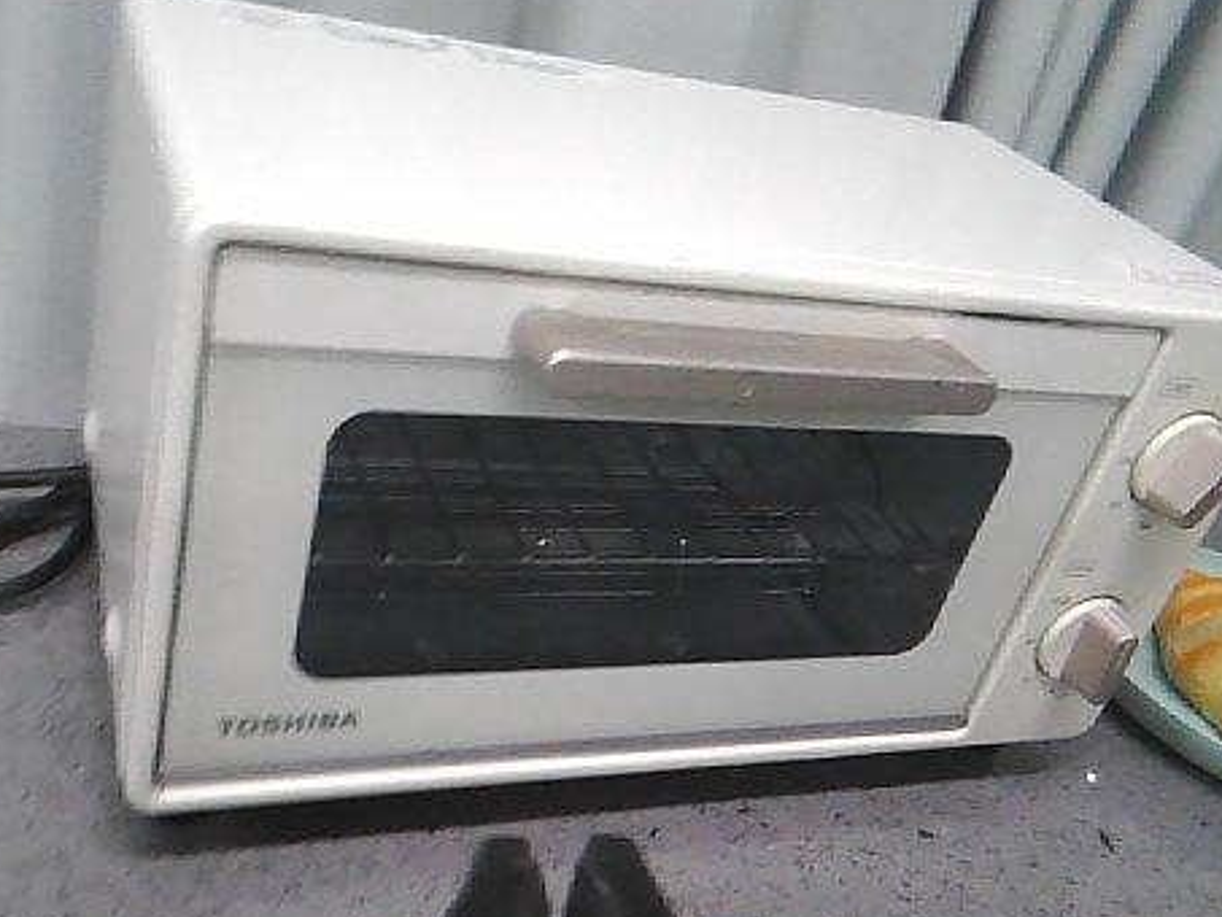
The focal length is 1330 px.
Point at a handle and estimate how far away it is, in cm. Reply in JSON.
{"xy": [751, 362], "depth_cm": 33.9}
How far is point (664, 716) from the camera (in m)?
0.429
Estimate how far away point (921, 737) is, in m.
0.476
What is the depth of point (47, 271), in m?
0.547
